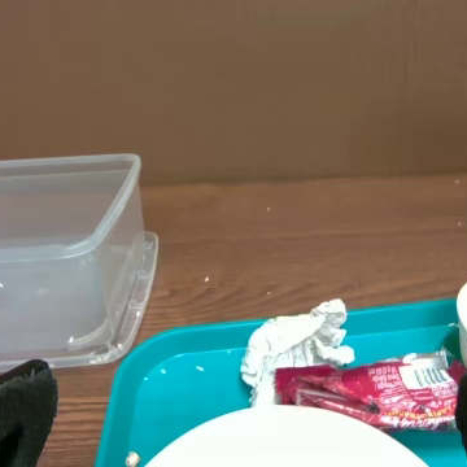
The sideways and vertical offset from the gripper's axis to the red wrapper is 90 mm to the right and 140 mm down.
In this image, the depth of the red wrapper is roughly 271 mm.
